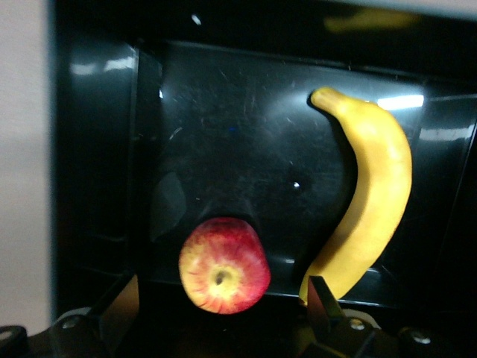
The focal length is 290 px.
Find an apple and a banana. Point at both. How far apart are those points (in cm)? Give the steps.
Apple: pixel (224, 271), depth ≈ 20.7 cm
Banana: pixel (365, 230), depth ≈ 22.7 cm
Offset in the image plane ≈ 11.3 cm
Depth offset = 22.7 - 20.7 = 2.0 cm
Distance = √(offset in the image plane² + depth offset²) = √(11.3² + 2.0²) = 11.5 cm
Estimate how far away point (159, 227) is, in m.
0.269
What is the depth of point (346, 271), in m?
0.234
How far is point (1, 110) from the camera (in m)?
0.250
